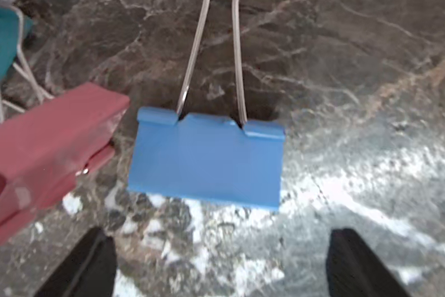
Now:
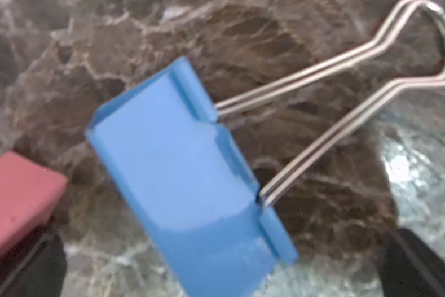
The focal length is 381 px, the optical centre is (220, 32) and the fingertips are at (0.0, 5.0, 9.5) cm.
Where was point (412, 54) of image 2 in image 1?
out of view
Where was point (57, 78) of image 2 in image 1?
[99, 8]
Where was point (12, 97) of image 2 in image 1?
[67, 22]
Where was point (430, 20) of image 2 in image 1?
out of view
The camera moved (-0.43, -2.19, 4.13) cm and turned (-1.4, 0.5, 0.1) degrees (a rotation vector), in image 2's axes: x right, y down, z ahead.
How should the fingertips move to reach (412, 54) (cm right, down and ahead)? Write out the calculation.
Match in image 1: out of view, so can't triangulate
Depth by eye ≈ 8.7 cm
Right of the camera = (x - centre x) * depth / focal length = (412 - 220) * 8.7 / 381 = 4.4 cm
Down from the camera = (y - centre y) * depth / focal length = (54 - 32) * 8.7 / 381 = 0.5 cm
From the fingertips = (right, down, depth) - fingertips = (4.4, 0.5, 8.7) - (0.0, 5.0, 9.5) = (4.4, -4.5, -0.8) cm
Is that point where the fingertips would close? no
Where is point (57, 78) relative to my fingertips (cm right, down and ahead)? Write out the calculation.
Match in image 1: (99, 8)
Lens distortion: small
Without the rotation = (99, 8) rotated by (1.4, -0.5, -0.1) degrees = (95, -1)
Shift in y = -1 - 78 = -79 px
Pixels from centre = -1 - 32 = -33 px
Depth = (focal length * move down - pixels from centre * move ahead) / shift = (381 * (-2.19) - (-33) * 4.13) / (-79) = (-834.39 - (-136.29)) / (-79) = -698.1 / (-79) = 8.8 cm
Right of the camera = (x - centre x) * depth / focal length = (57 - 220) * 8.8 / 381 = -3.8 cm
Down from the camera = (y - centre y) * depth / focal length = (78 - 32) * 8.8 / 381 = 1.1 cm
From the fingertips = (right, down, depth) - fingertips = (-3.8, 1.1, 8.8) - (0.0, 5.0, 9.5) = (-3.8, -3.9, -0.7) cm
Is that point where the fingertips would close? no
